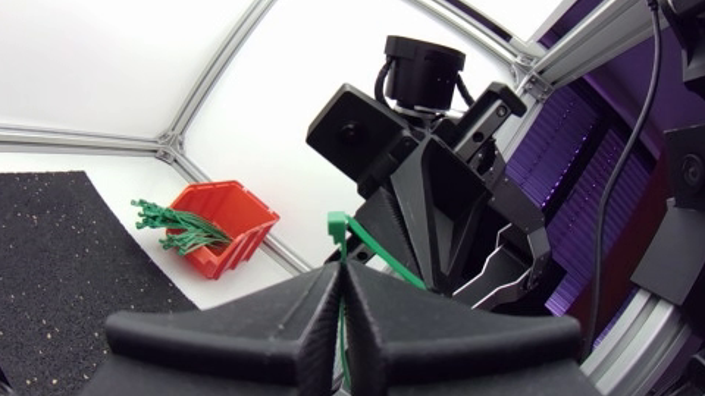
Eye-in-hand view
The depth at the surface at 278,294 is 7 cm.
distance from the surface at 288,156 to the surface at 278,294 is roughly 79 cm
From the viewpoint of this photo, the surface at 97,109 is 58 cm away.
Seen from the camera, the surface at 84,223 lies at a depth of 41 cm.
The range from the camera to the surface at 357,6 is 78 cm.
Given the surface at 288,156 and the surface at 611,66, the farther one from the lens is the surface at 611,66.
The camera's distance to the surface at 247,330 comes out to 5 cm.
In the real scene, the surface at 247,330 and the surface at 97,109 are separated by 80 cm, point to point.
